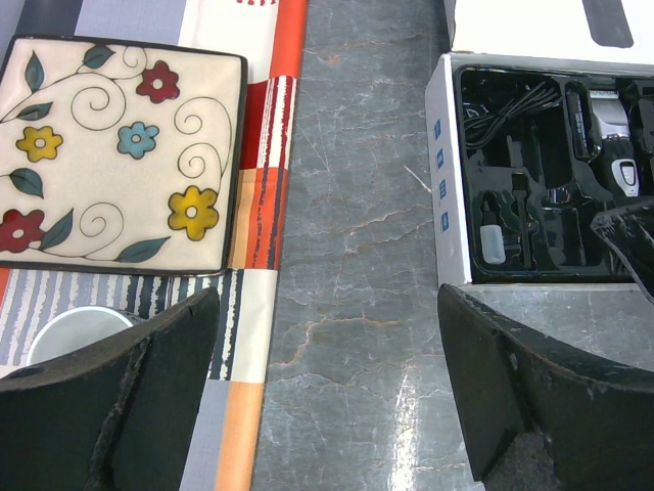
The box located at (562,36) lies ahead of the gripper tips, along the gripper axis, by 308 mm.
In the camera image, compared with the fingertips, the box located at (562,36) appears higher.
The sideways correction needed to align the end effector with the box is 218 mm to the right.
